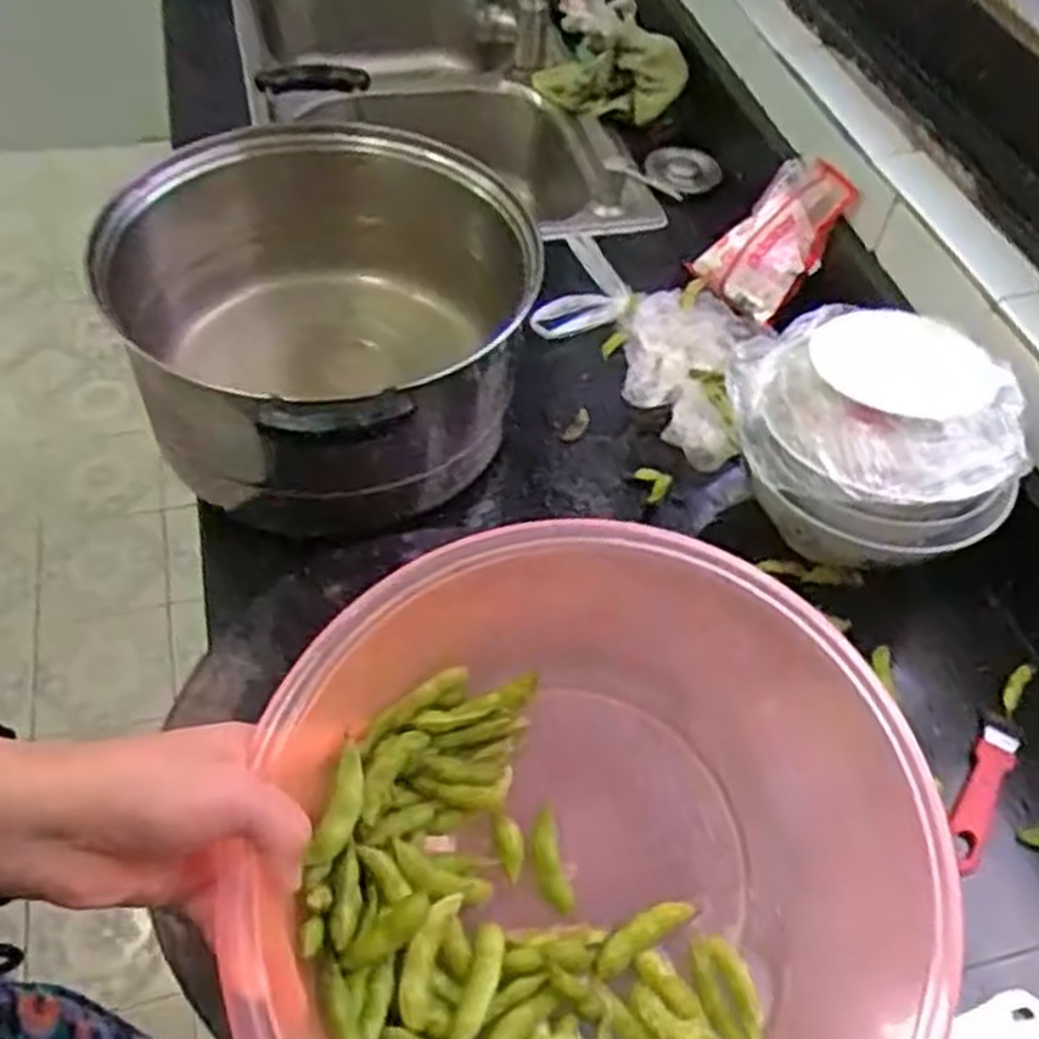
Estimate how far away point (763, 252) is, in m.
0.916
